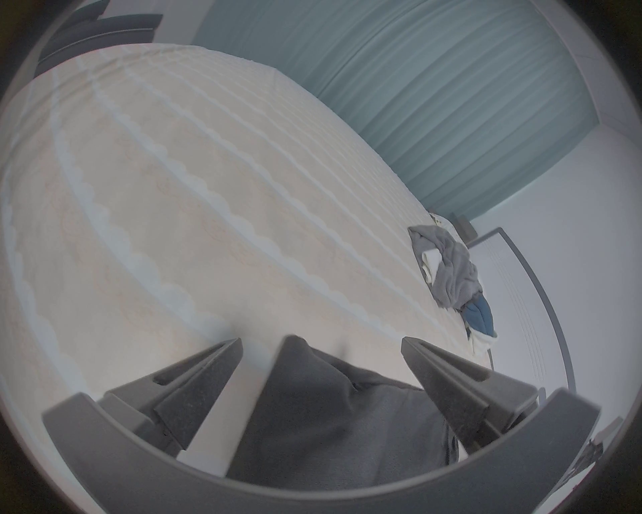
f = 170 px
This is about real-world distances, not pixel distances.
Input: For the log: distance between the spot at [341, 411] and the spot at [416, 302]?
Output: I'd say 24 cm.
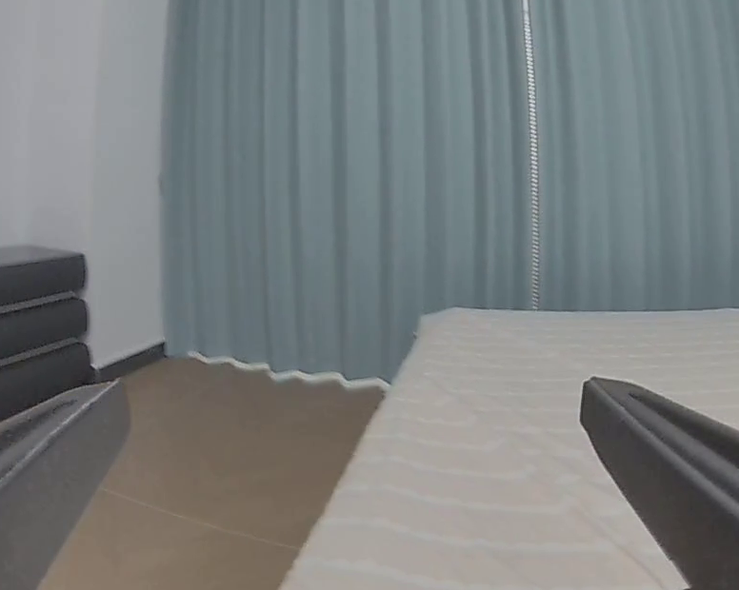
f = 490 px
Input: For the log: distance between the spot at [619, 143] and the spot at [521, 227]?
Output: I'd say 49 cm.
